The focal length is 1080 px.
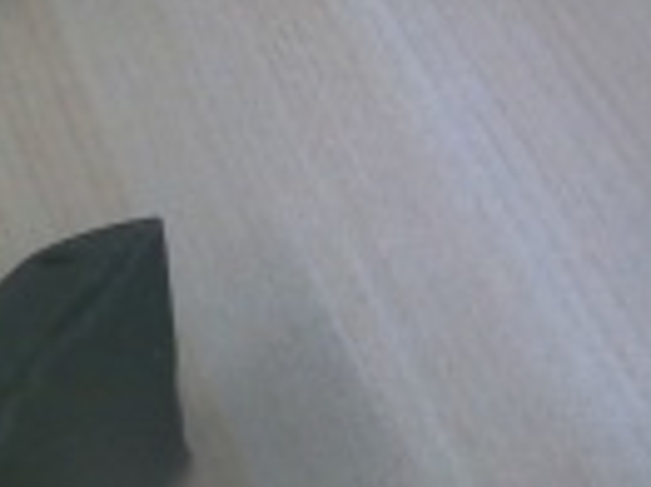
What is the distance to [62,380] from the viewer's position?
73 millimetres

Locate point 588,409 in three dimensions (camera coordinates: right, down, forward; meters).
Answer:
(0.026, 0.016, 0.103)

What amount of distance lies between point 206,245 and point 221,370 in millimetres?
14

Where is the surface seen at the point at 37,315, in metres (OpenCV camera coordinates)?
(-0.019, 0.005, 0.076)

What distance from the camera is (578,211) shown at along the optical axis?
113 millimetres

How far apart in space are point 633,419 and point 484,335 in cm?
1.7

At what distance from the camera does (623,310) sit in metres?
0.11

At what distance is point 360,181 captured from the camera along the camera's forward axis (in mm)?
118

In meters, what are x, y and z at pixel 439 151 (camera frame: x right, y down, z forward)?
(0.013, -0.010, 0.119)

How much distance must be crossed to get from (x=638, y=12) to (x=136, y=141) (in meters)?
0.06

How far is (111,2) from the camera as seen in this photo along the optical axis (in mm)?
135

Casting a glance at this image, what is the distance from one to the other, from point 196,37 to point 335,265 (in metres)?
0.04

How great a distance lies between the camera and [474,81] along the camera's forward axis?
12.2 centimetres

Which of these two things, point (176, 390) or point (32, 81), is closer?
point (176, 390)

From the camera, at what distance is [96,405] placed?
0.08 m

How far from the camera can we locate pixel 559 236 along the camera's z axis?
4.41 inches

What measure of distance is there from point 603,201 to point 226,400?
44 mm

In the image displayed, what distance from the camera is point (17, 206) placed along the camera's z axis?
12.3cm
